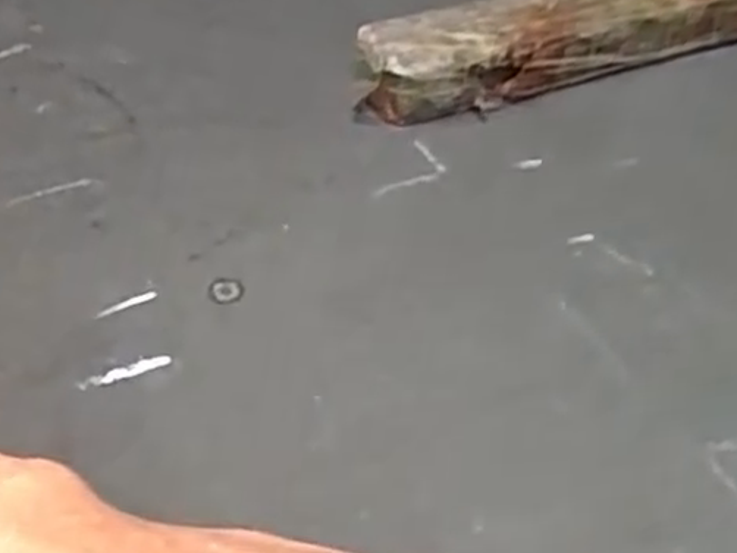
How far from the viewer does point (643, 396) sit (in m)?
0.340

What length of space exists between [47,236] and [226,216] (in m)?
0.064

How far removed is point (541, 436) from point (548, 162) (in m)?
0.150

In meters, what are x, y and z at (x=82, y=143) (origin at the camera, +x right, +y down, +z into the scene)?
(-0.115, -0.054, 0.429)

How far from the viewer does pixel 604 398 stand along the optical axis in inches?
13.37

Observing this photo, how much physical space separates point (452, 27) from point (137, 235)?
0.535 ft

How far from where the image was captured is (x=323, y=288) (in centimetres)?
36.7

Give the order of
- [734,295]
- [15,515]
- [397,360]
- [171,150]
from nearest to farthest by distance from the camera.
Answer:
[15,515] → [397,360] → [734,295] → [171,150]

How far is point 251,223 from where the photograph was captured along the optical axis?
39.2cm

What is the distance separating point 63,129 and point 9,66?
2.26 inches

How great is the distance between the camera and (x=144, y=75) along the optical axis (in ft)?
1.535

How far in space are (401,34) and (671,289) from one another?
0.158 meters

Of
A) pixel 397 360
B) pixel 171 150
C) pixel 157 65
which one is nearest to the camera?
pixel 397 360

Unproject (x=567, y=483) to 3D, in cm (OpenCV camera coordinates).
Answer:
(5.9, 6.2, 31.1)

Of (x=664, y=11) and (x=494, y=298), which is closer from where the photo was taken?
(x=494, y=298)

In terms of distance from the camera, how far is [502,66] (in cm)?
44.9

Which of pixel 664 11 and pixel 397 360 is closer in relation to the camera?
pixel 397 360

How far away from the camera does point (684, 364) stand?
35.1cm

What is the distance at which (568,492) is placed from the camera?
308 millimetres

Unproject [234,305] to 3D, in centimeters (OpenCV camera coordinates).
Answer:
(-4.6, 1.0, 36.3)

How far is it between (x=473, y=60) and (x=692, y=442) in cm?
19.3

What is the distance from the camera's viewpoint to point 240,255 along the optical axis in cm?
37.7

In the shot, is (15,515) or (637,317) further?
(637,317)
